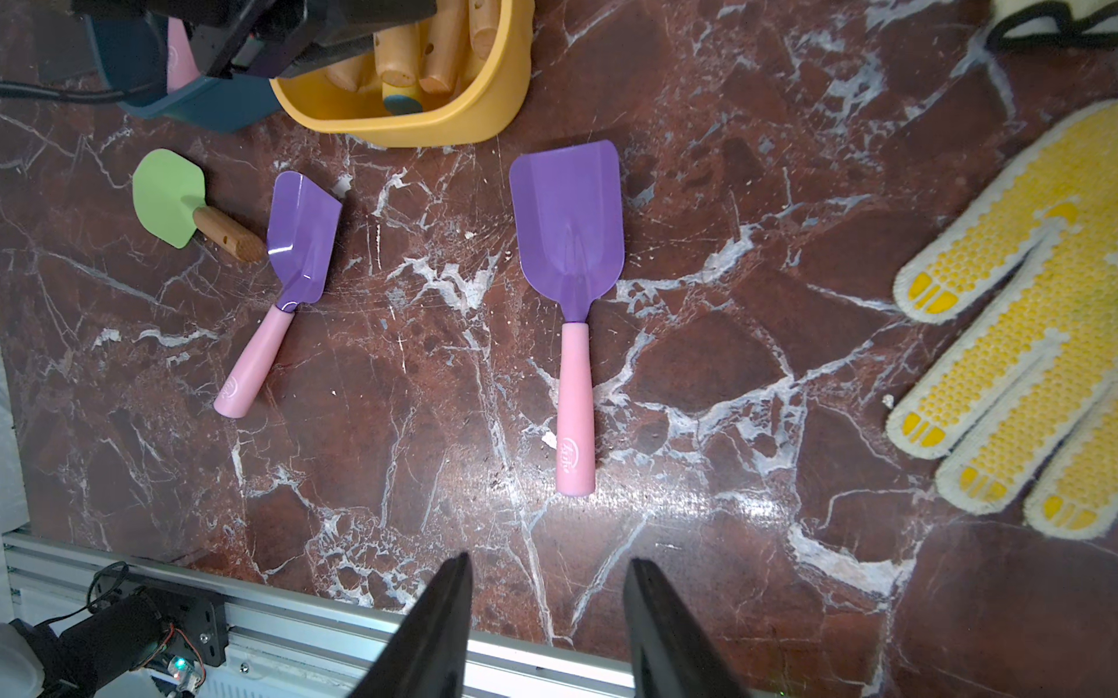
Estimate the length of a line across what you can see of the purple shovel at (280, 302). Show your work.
Real span ≈ 17.9 cm
Edge pixels: (254, 397), (313, 184)
Span in pixels = sqrt((313 - 254)^2 + (397 - 184)^2) = 221 px
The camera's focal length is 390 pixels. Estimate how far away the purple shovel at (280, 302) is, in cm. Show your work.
Depth = focal length * real span / span in pixels = 390 * 17.9 / 221 = 31.6 cm
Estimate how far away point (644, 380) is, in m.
0.258
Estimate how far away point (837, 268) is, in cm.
22.0
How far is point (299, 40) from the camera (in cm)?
17.5
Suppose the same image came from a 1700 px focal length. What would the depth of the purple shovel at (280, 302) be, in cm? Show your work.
Depth = focal length * real span / span in pixels = 1700 * 17.9 / 221 = 137.7 cm
